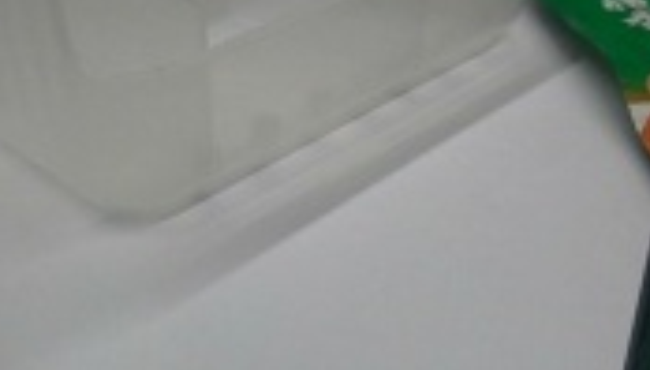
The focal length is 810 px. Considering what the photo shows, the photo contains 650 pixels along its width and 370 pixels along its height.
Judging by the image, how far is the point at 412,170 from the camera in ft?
0.91

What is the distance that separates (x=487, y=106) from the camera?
1.042ft

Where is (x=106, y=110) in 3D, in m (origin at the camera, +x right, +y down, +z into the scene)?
(-0.059, -0.020, 0.217)

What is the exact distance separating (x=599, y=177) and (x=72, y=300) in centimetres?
17.7

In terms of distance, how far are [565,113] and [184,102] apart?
0.16 meters

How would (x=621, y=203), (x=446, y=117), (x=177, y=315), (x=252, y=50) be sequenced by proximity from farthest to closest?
(x=446, y=117) → (x=621, y=203) → (x=252, y=50) → (x=177, y=315)

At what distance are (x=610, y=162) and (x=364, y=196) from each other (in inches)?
3.56

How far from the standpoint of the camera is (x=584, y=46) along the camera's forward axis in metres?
0.37

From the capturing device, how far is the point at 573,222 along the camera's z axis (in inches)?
10.18

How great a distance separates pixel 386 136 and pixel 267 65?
0.230 ft

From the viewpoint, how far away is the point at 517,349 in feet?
0.68

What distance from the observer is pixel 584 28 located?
0.34 metres

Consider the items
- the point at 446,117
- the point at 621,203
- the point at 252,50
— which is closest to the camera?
the point at 252,50

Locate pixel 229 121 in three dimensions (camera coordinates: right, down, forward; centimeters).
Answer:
(-2.8, -1.8, 23.8)

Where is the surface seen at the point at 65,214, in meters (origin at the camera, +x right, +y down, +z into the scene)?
(-0.081, 0.009, 0.245)

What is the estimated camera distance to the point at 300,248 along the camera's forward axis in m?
0.24

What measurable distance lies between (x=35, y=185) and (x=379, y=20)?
12.4cm

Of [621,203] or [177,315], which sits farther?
[621,203]

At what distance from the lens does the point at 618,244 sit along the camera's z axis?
25.0 centimetres

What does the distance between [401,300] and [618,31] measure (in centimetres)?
17.7

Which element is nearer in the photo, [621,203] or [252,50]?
[252,50]

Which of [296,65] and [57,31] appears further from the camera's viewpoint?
[296,65]

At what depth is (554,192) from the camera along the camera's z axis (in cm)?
27.2
